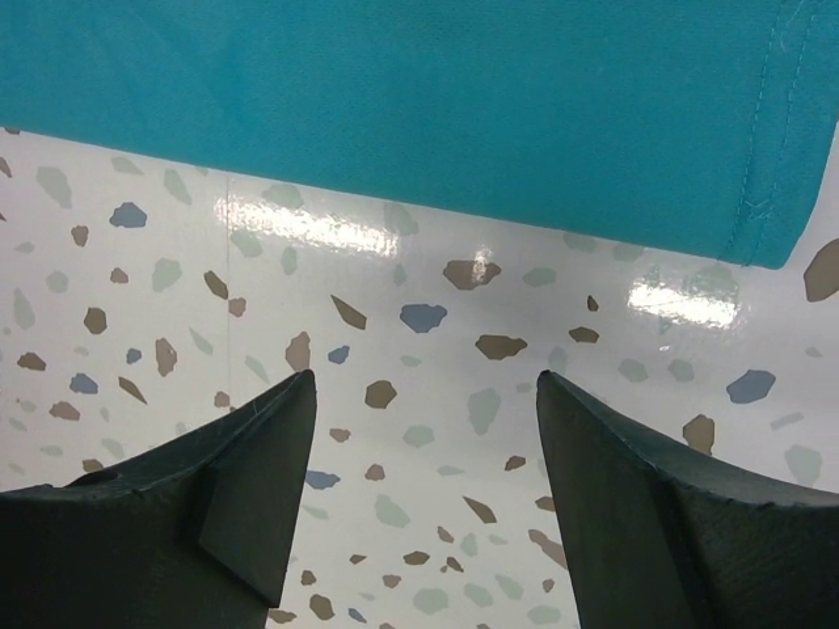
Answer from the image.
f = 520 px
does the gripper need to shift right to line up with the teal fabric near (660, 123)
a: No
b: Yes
b
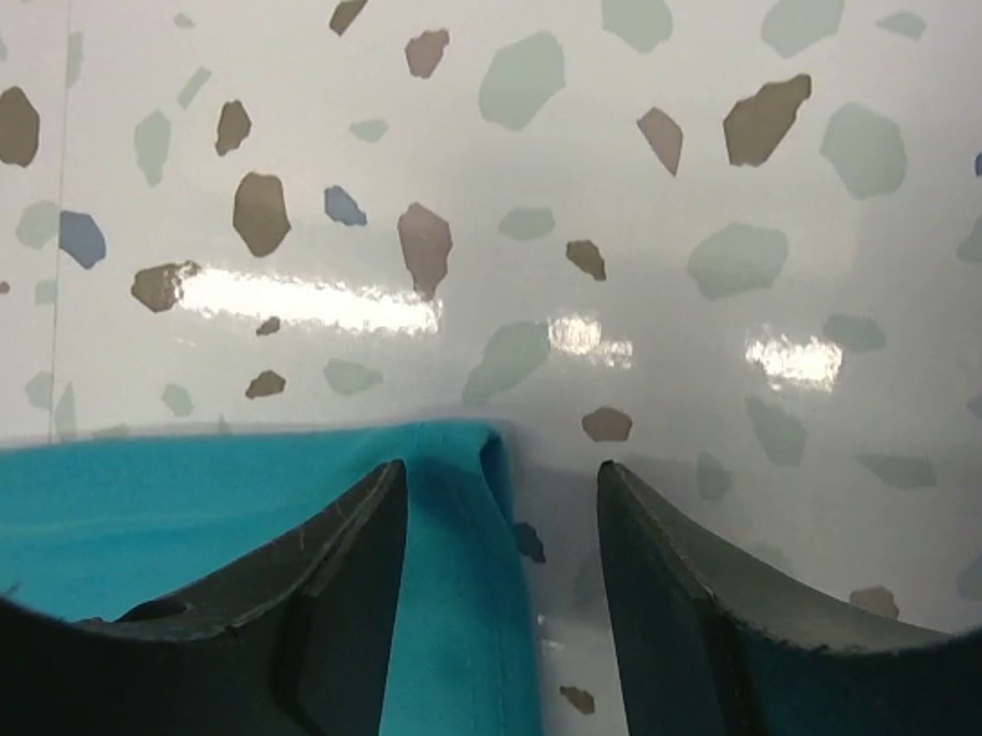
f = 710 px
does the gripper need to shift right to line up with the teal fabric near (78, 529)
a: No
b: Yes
a
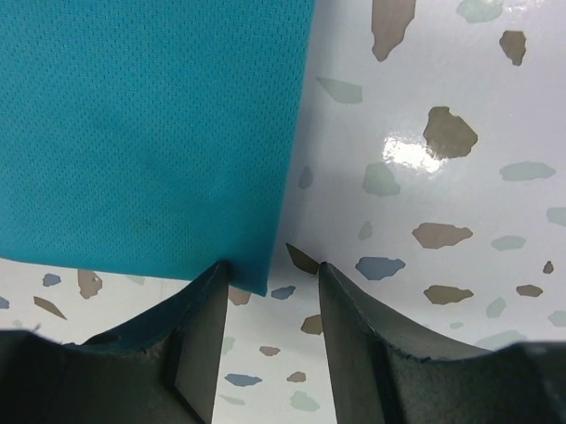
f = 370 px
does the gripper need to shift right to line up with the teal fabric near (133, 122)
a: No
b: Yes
a
